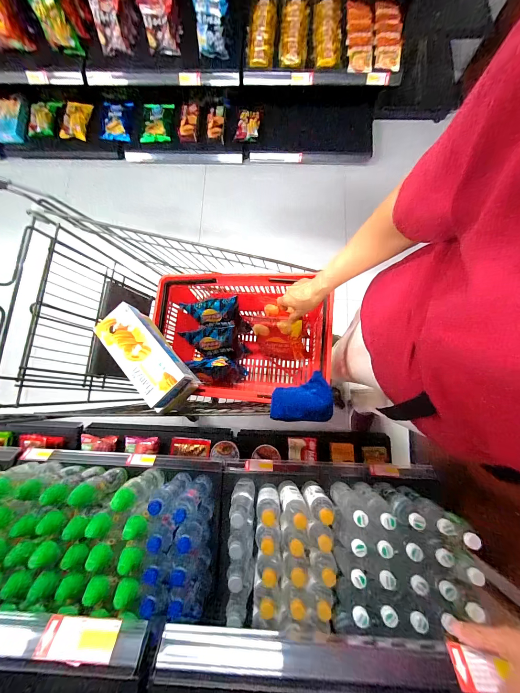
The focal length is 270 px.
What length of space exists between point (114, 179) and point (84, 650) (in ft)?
6.088

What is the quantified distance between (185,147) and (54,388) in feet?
4.623

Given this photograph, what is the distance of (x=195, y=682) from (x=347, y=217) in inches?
71.28

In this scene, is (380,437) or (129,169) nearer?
(380,437)

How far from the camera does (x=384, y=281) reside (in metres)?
0.474

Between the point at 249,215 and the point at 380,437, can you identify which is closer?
the point at 380,437

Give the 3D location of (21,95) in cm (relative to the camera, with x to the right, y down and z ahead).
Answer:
(-110.9, -116.6, 127.7)

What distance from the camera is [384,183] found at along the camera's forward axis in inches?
62.12

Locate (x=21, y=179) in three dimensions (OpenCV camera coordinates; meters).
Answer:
(-1.270, -0.886, 1.460)

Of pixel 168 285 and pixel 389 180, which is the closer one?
pixel 168 285

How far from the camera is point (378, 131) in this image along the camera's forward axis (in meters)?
1.550

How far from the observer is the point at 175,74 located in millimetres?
1148

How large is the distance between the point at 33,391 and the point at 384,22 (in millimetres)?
1827

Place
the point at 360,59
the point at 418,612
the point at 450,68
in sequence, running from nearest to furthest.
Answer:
the point at 418,612
the point at 360,59
the point at 450,68

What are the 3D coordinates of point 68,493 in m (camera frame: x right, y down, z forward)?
(-0.512, 0.392, 0.732)

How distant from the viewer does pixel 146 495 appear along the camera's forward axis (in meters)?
0.794

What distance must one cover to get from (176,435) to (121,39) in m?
1.603

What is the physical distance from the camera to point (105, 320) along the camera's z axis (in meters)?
0.605

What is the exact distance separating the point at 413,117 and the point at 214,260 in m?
1.702

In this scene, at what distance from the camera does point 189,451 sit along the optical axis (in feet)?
3.962

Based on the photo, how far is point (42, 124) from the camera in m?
1.366

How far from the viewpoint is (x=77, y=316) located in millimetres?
678

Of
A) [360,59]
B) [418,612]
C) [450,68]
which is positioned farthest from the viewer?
[450,68]
